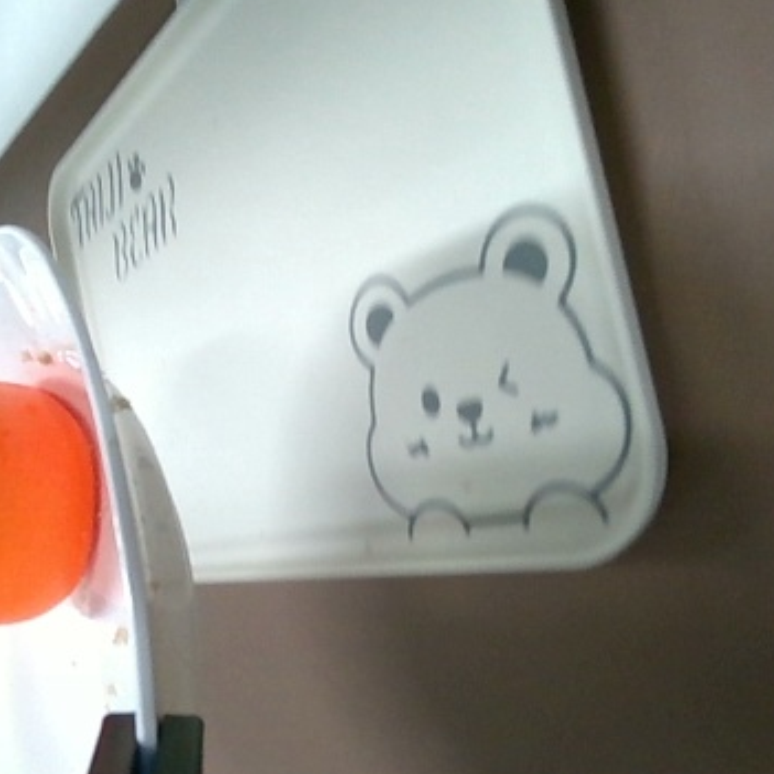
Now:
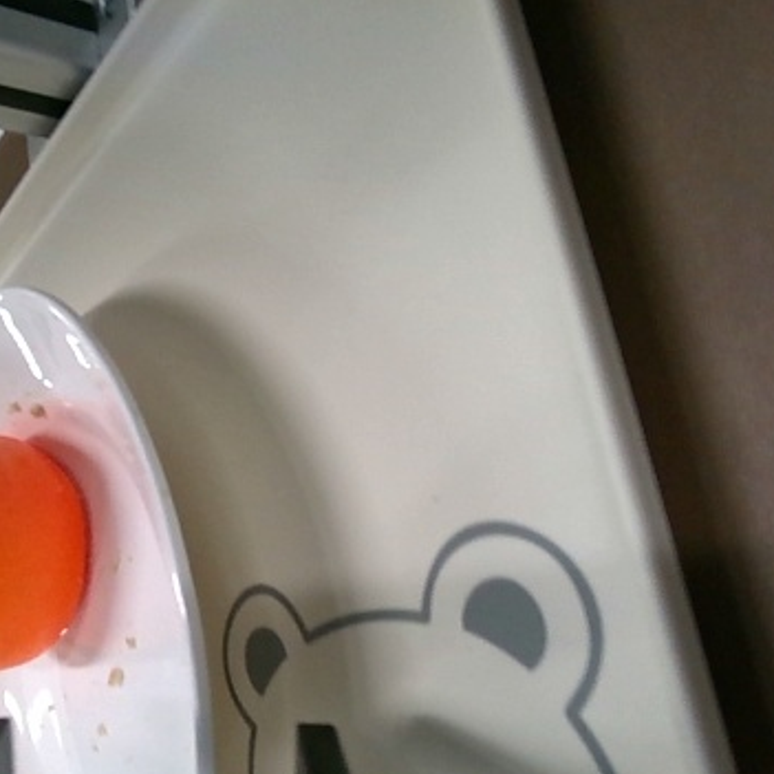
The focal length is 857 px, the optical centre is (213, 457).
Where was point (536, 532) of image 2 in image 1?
[544, 209]
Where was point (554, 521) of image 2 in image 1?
[553, 201]
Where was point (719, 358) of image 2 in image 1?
[637, 99]
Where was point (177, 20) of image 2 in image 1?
out of view
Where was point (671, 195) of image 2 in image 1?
[617, 10]
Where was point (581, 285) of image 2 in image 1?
[567, 64]
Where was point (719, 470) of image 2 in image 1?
[635, 158]
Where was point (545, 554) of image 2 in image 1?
[548, 220]
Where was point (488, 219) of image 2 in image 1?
[519, 29]
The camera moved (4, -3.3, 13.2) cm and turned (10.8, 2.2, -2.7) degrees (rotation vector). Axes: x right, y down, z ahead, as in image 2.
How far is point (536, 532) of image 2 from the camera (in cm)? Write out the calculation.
Match in image 1: (544, 209)
Lens distortion: small
With the camera's turn undone = (544, 209) rotated by (-10.8, -2.2, 2.7) degrees = (503, 393)
Disparity in y = 393 - 532 = -139 px
Pixels from centre = 393 - 457 = -64 px
Depth = (focal length · move down - pixels from centre · move ahead) / disparity = (857 · (-3.3) - (-64) · 13.2) / (-139) = (-2828.1 - (-844.8)) / (-139) = -1983.3 / (-139) = 14.3 cm
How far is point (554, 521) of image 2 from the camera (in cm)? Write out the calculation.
Match in image 1: (553, 201)
Lens distortion: small
With the camera's turn undone = (553, 201) rotated by (-10.8, -2.2, 2.7) degrees = (512, 386)
Disparity in y = 386 - 521 = -135 px
Pixels from centre = 386 - 457 = -71 px
Depth = (focal length · move down - pixels from centre · move ahead) / disparity = (857 · (-3.3) - (-71) · 13.2) / (-135) = (-2828.1 - (-937.2)) / (-135) = -1890.9 / (-135) = 14.0 cm
